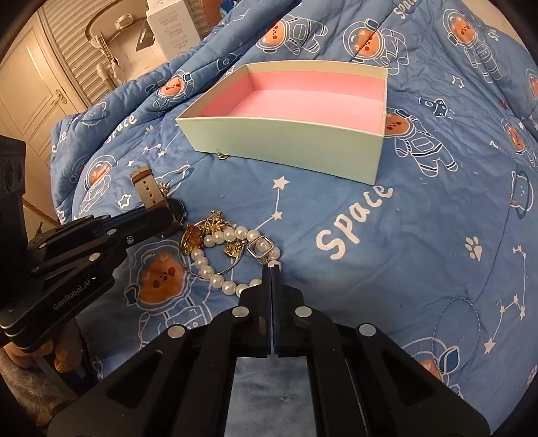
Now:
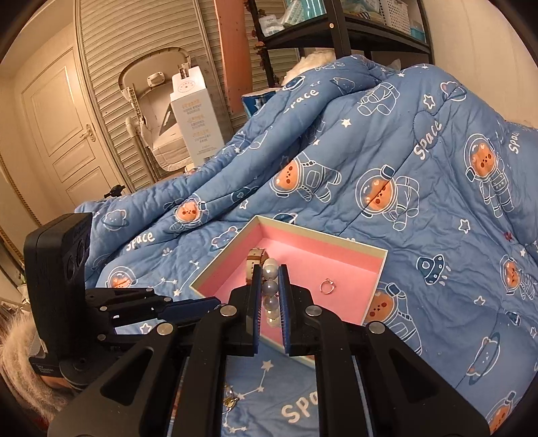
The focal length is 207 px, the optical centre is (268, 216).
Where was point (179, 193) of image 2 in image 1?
[161, 75]
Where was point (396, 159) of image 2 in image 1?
[379, 15]
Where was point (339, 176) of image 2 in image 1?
[325, 29]
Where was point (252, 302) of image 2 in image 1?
on the gripper
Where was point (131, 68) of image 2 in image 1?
[97, 18]
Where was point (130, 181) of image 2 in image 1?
hidden
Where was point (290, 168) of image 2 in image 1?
[275, 27]
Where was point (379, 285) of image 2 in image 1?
[387, 109]
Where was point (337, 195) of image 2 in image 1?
[325, 45]
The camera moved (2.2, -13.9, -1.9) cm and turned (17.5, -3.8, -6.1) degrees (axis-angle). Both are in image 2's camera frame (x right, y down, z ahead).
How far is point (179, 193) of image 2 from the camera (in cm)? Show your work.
In image 1: (161, 75)
Lens distortion: too large to triangulate
Depth ≈ 38.1 cm
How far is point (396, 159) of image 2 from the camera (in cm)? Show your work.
In image 1: (379, 15)
Lens distortion: too large to triangulate
Depth ≈ 24.5 cm
